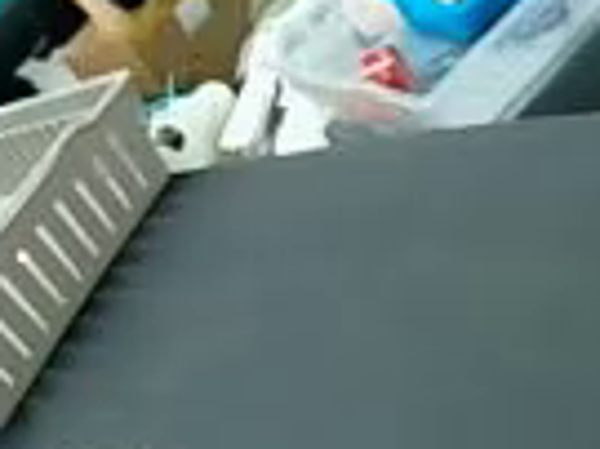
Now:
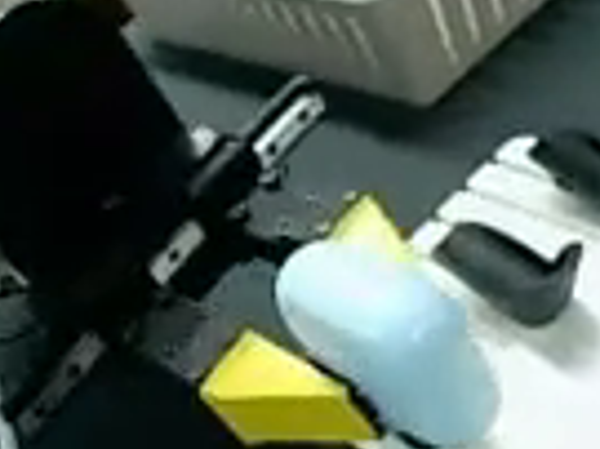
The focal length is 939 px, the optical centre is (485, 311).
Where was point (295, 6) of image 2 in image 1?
out of view
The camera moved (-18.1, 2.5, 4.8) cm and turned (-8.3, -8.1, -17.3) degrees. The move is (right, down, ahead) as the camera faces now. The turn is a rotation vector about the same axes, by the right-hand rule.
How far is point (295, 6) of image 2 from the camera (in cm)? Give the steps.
Same point in image 1: out of view, so can't triangulate
Depth: about 47.9 cm
